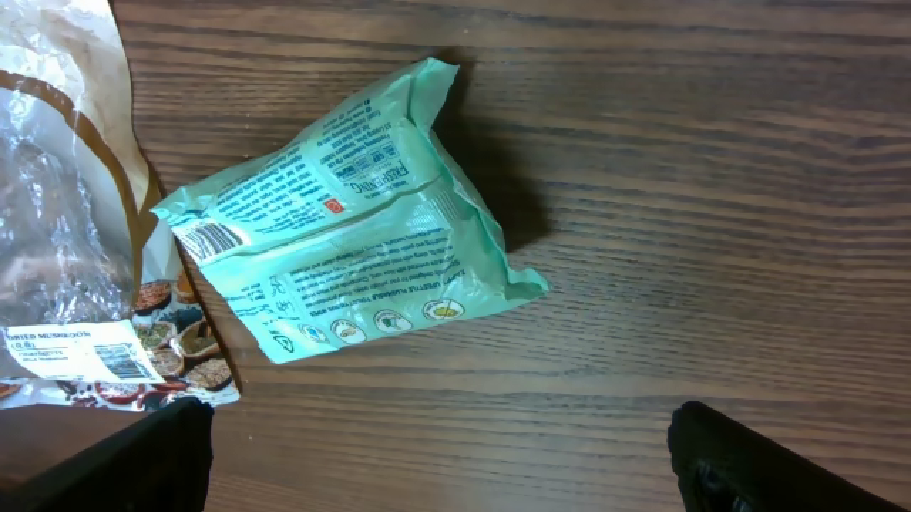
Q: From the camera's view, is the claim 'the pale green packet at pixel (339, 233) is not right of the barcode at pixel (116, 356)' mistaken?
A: Yes
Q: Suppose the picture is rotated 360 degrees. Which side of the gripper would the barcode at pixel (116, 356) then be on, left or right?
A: Left
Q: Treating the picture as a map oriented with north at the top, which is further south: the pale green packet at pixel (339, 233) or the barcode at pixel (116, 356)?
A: The barcode
